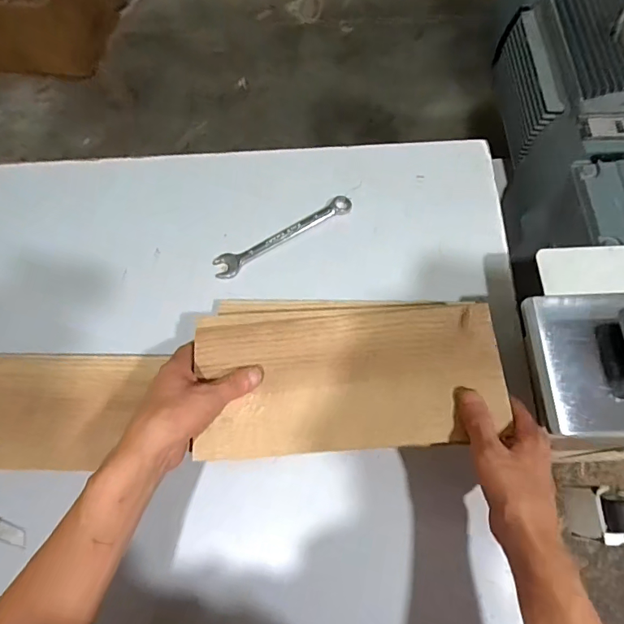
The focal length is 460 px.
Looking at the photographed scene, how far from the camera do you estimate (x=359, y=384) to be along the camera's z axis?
45.1 cm

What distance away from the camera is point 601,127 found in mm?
565

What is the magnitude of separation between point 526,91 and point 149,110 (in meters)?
1.553

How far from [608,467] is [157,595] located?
1.333m

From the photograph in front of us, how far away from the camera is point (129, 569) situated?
19.02 inches

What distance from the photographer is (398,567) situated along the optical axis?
46.9 centimetres

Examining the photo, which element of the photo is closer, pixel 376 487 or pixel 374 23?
pixel 376 487

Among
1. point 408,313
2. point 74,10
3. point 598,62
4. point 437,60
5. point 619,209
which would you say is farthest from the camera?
point 437,60

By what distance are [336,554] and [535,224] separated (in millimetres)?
494

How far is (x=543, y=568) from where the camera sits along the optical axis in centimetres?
34.2

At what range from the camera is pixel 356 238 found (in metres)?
0.610

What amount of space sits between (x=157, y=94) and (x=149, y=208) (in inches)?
58.21

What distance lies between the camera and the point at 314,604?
467 millimetres

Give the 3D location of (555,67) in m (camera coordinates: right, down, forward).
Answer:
(0.360, -0.362, 0.685)

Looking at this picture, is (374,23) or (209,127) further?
(374,23)

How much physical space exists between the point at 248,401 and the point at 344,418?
9.4cm

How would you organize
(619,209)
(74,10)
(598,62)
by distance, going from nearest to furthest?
(619,209) → (598,62) → (74,10)

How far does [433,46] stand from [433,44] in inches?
0.48

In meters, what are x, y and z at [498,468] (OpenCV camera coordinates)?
(0.152, 0.127, 0.378)

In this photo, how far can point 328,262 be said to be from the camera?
23.73 inches

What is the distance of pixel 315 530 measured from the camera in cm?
48.9

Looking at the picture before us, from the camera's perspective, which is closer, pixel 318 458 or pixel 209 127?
pixel 318 458

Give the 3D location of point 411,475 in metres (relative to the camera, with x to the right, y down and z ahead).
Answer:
(0.106, 0.174, 0.492)
